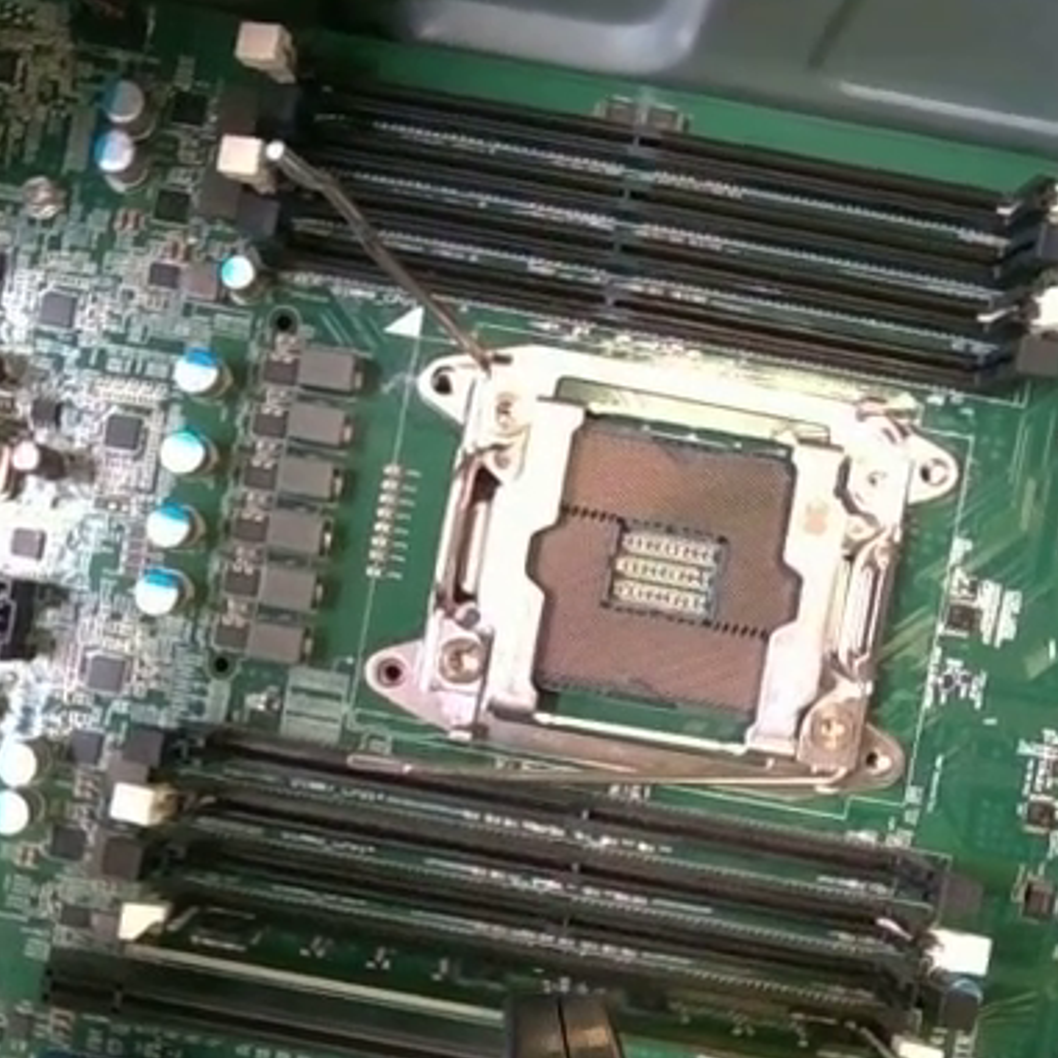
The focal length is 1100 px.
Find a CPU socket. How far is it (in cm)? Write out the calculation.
Position in the image: (665, 567)
Edges: (443, 537), (883, 615)
Span in the image = √((883 − 443)² + (615 − 537)²) = 447 px
Physical span ≈ 8.3 cm
Distance from the camera = focal length × physical span / span in the image = 1100 × 8.3 / 447 = 20.4 cm
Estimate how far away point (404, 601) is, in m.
0.208
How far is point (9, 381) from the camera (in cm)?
21.0
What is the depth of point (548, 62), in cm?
20.8
